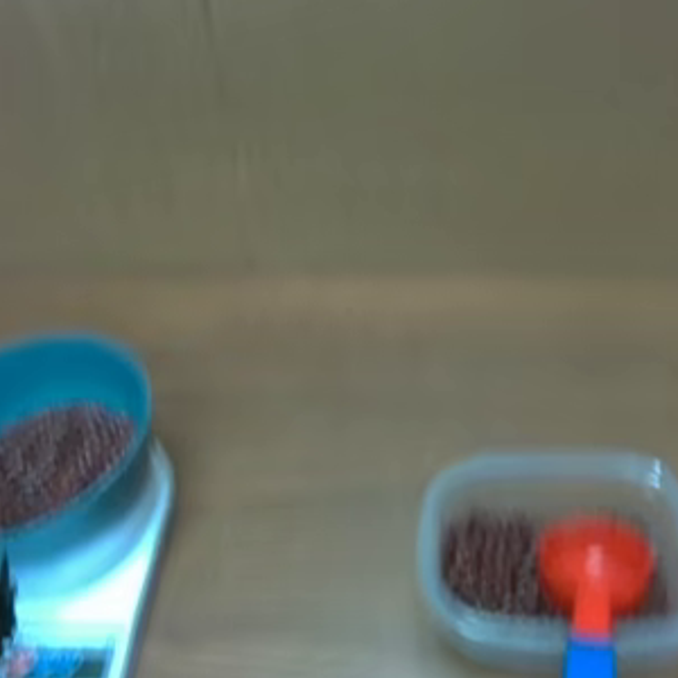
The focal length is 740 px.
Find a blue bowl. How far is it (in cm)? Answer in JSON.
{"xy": [64, 369], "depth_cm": 52.7}
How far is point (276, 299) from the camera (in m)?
0.702
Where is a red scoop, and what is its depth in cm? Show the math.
Pixel: (595, 552)
Edge pixels: (541, 578), (652, 578)
Size in the image = 652 - 541 = 111 px
True size ≈ 6.2 cm
Depth = focal length · true size / size in the image = 740 · 6.2 / 111 = 41.3 cm
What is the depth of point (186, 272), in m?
0.735
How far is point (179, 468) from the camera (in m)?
0.560
